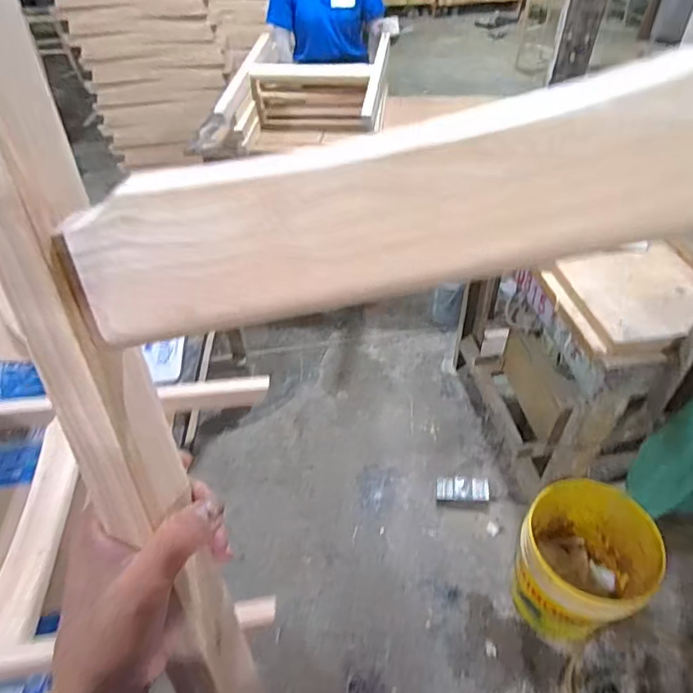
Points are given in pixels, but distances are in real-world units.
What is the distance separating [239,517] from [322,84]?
1763 mm

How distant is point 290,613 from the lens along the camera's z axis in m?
1.446

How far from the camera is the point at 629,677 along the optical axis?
1.267 m

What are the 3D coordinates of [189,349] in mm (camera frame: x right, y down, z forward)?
(-378, 11, 1229)

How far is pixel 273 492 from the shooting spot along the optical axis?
1.723m

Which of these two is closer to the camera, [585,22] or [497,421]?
[585,22]

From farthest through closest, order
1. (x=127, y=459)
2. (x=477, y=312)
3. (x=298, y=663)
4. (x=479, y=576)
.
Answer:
(x=477, y=312) > (x=479, y=576) > (x=298, y=663) > (x=127, y=459)

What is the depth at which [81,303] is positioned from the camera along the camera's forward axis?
276 millimetres

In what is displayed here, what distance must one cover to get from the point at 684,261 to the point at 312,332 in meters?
1.542

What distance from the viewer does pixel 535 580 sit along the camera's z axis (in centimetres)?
128.0

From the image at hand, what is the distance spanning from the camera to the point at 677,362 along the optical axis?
102.8cm

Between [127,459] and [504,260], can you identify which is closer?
[504,260]

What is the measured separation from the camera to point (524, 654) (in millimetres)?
1329

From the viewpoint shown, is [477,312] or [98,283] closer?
[98,283]

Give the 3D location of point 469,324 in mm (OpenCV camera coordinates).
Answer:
(496, -84, 1982)

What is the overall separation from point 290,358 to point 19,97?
192.6 centimetres

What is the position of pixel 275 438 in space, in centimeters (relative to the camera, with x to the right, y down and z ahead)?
(-26.6, 35.5, 188.8)

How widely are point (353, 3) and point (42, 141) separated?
2359 millimetres

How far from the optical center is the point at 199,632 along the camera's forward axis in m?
0.319

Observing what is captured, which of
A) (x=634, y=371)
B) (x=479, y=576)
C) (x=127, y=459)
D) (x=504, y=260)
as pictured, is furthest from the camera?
(x=479, y=576)

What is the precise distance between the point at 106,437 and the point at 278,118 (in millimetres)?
2155

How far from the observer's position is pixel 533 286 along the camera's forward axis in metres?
1.286

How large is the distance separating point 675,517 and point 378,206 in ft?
5.968
